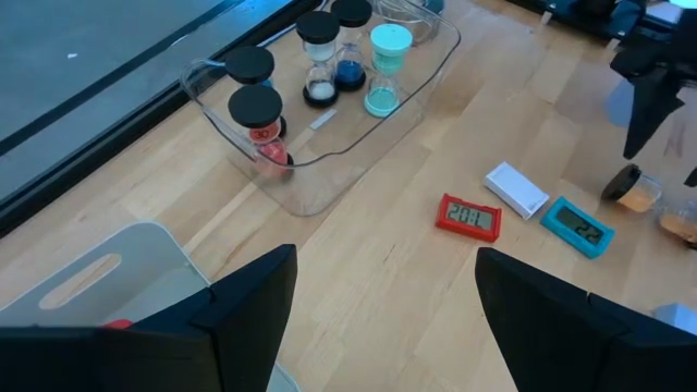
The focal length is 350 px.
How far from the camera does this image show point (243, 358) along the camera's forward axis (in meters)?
0.070

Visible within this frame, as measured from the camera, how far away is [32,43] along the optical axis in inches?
67.72

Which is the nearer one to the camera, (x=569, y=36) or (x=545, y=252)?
(x=545, y=252)

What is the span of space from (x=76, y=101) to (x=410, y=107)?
5.786 feet

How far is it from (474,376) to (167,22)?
2.196m

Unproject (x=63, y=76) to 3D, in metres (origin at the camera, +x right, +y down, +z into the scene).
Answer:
(-1.341, -0.573, 1.624)

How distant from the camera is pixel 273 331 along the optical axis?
88 mm

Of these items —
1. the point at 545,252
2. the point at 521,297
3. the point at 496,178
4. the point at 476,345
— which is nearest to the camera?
the point at 521,297

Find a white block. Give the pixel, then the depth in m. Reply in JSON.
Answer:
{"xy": [515, 190], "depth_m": 0.380}

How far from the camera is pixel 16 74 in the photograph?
161.2 centimetres

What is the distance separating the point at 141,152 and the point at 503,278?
42.5cm

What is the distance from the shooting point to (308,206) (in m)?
0.370

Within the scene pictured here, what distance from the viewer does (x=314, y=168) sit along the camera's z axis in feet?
0.957

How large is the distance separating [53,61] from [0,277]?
6.191 ft

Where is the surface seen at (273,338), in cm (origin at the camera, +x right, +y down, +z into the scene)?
(-1.9, 3.5, 8.8)

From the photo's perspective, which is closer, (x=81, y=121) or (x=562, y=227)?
(x=562, y=227)

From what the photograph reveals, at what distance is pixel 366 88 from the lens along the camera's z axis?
470mm

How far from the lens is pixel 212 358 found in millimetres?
59

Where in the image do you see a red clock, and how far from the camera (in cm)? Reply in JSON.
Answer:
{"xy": [468, 218], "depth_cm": 36.5}
